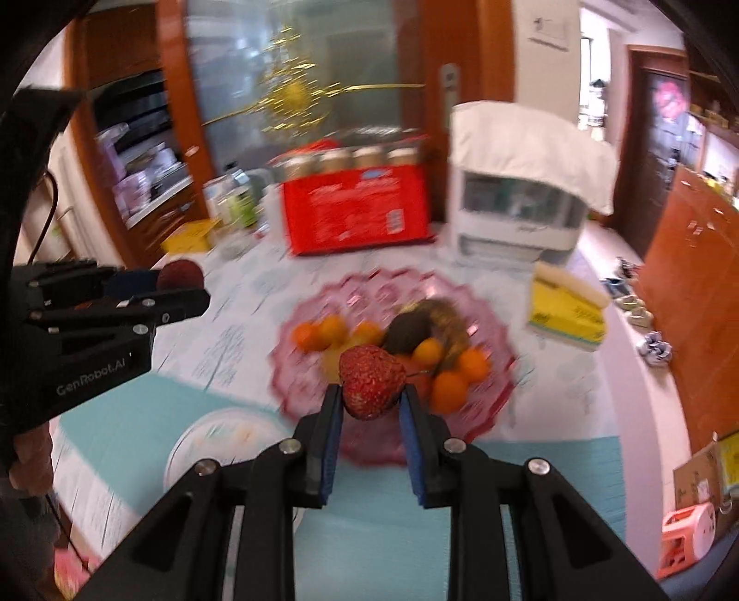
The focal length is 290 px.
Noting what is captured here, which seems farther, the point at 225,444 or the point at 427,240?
the point at 427,240

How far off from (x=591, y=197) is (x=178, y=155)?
2.329 m

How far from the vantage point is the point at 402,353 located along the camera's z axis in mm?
331

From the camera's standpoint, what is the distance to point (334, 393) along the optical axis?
11.1cm

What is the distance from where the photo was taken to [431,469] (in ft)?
0.238

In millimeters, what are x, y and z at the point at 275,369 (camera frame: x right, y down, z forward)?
(-104, 56, 293)

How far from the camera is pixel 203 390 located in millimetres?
354

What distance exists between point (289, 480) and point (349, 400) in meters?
0.046

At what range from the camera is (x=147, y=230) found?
1.157 meters

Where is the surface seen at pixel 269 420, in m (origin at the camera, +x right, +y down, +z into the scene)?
(-0.126, 0.128, 0.322)

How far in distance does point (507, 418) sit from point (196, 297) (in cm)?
33.8

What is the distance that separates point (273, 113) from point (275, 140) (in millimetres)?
79

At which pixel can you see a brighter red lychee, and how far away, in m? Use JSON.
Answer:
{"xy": [371, 387], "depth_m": 0.109}

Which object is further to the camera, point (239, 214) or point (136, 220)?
point (136, 220)

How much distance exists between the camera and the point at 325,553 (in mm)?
208

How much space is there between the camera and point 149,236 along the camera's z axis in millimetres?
1179

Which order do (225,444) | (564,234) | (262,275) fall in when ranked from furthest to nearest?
(262,275) → (564,234) → (225,444)

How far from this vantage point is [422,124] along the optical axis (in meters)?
0.511
